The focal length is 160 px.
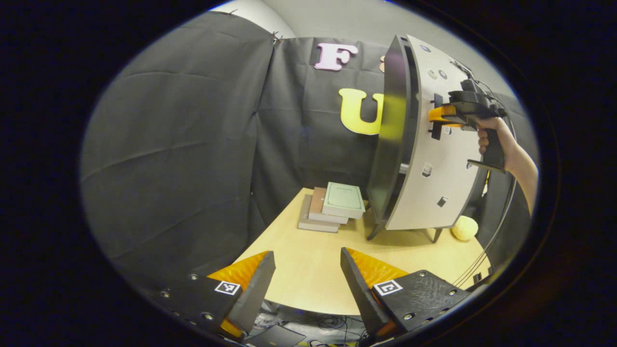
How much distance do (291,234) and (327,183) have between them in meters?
0.529

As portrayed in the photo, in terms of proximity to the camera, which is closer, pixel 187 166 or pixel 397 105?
pixel 397 105

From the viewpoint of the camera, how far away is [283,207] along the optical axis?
3.678ft

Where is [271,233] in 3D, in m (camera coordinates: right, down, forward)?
(-0.143, 0.263, 0.576)

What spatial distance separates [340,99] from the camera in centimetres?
84.2

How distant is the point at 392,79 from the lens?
0.468m

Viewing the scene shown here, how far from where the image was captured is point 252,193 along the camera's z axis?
1106 mm

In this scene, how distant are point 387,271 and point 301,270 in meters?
0.417

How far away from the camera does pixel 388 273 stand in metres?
0.084

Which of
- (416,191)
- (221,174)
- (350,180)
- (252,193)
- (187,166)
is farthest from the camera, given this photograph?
(252,193)

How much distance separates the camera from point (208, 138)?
0.648 metres

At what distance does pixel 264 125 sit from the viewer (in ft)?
3.124

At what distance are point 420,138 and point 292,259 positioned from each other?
1.949ft

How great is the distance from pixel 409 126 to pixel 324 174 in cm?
68.2

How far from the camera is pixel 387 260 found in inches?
17.71

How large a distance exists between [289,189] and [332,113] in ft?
2.133

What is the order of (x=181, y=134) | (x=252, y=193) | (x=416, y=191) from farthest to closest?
(x=252, y=193)
(x=181, y=134)
(x=416, y=191)

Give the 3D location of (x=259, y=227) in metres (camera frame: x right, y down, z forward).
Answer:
(-0.389, 0.470, 1.152)

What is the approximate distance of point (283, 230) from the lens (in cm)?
60.8

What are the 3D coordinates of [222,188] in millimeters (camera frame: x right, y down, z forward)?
(-483, 79, 792)

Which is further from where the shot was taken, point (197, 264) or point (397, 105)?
point (197, 264)

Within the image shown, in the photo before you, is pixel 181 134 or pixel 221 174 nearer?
pixel 181 134

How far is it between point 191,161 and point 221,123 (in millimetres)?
281
